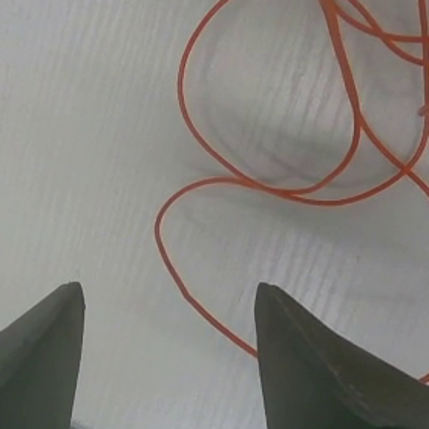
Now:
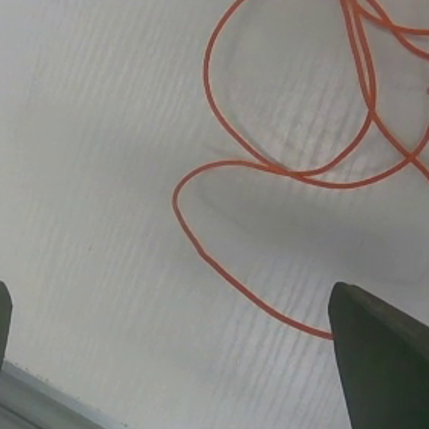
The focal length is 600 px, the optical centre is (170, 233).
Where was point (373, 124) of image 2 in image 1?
[363, 136]
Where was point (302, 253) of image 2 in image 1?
[296, 272]
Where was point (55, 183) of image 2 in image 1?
[37, 208]
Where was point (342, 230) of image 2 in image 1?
[336, 247]
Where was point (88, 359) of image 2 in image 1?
[86, 383]
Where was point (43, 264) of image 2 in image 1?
[32, 290]
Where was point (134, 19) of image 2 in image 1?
[102, 32]
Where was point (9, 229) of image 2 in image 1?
out of view
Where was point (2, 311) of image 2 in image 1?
on the gripper
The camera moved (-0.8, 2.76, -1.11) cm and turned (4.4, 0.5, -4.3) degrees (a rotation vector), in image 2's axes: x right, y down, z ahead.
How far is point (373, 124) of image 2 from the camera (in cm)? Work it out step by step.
Match in image 1: (363, 136)
Lens distortion: small
With the camera's turn undone = (363, 136) rotated by (-4.4, -0.5, 4.3) degrees = (361, 197)
Shift in y = 197 − 124 = 73 px
Pixels from centre = 197 − 233 = -36 px
Depth = (focal length × move down − pixels from centre × move ahead) / shift = (600 × 2.76 − (-36) × (-1.11)) / 73 = (1656 − 39.96) / 73 = 1616.04 / 73 = 22.1 cm
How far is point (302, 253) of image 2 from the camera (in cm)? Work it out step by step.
Match in image 1: (296, 272)
Lens distortion: small
With the camera's turn undone = (296, 272) rotated by (-4.4, -0.5, 4.3) degrees = (287, 328)
Shift in y = 328 − 253 = 75 px
Pixels from centre = 328 − 233 = 95 px
Depth = (focal length × move down − pixels from centre × move ahead) / shift = (600 × 2.76 − 95 × (-1.11)) / 75 = (1656 − (-105.45)) / 75 = 1761.45 / 75 = 23.5 cm
